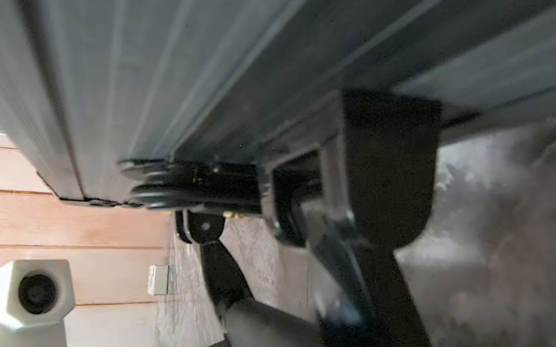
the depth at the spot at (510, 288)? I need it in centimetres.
8.6 cm

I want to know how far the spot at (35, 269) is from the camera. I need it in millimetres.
239 mm

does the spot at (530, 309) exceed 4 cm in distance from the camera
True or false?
true

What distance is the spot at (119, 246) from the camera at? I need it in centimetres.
64.3 cm

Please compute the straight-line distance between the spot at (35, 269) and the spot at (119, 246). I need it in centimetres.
41.6 cm

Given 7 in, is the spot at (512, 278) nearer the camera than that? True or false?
true

